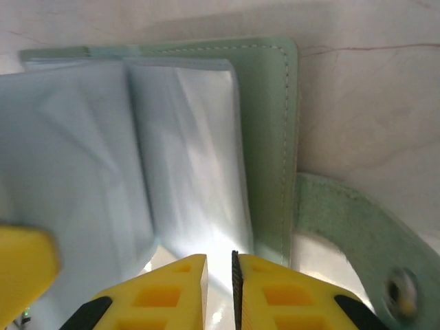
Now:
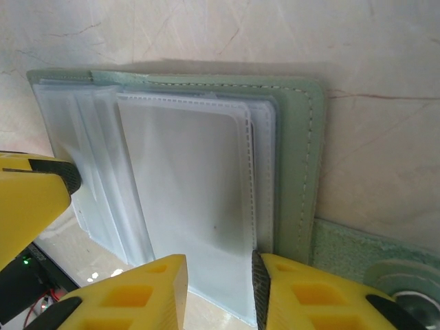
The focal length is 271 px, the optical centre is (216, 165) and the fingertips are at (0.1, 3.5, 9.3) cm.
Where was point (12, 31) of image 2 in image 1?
[5, 13]
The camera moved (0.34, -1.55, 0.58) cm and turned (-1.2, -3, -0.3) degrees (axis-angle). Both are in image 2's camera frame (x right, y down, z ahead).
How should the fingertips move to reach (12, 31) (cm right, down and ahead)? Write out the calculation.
Same point in image 1: (5, 13)
Lens distortion: small
Corrected for the turn = (5, 13) rotated by (1.2, 3, 0.3) degrees = (25, 10)
Parallax in y = 10 − 31 = -21 px
Pixels from centre = 10 − 165 = -155 px
Depth = (focal length × move down − pixels from centre × move ahead) ÷ parallax = (271 × (-1.55) − (-155) × 0.58) ÷ (-21) = (-420.05 − (-89.9)) ÷ (-21) = -330.15 ÷ (-21) = 15.7 cm
Right of the camera ≈ -12.0 cm
Down from the camera ≈ -7.9 cm
From the fingertips = (right, down, depth) − fingertips = (-12.0, -7.9, 15.7) − (0.1, 3.5, 9.3) = (-12.1, -11.4, 6.4) cm
Between the fingers? no
